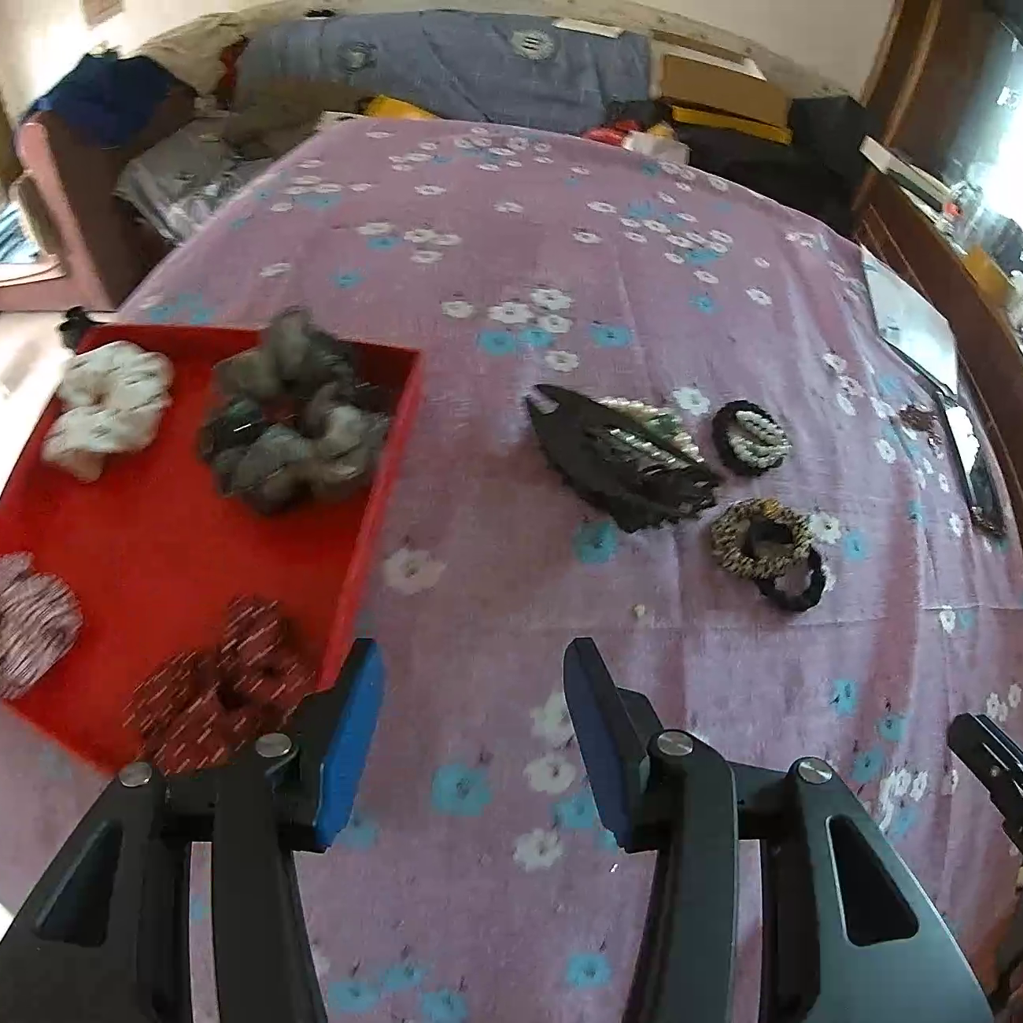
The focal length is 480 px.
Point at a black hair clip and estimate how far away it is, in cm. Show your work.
Position in the image: (607, 456)
Endpoints: (586, 500), (640, 422)
Size in pixels = sqrt((640 - 586)^2 + (500 - 422)^2) = 95 px
Actual size: about 4.7 cm
Distance from the camera = focal length * actual size / size in pixels = 480 * 4.7 / 95 = 23.7 cm
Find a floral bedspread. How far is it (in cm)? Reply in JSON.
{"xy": [477, 889], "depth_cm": 16.0}
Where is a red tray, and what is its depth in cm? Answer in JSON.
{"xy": [153, 552], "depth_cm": 20.9}
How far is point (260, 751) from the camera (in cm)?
7.4
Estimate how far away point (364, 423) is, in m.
0.198
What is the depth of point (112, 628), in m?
0.190
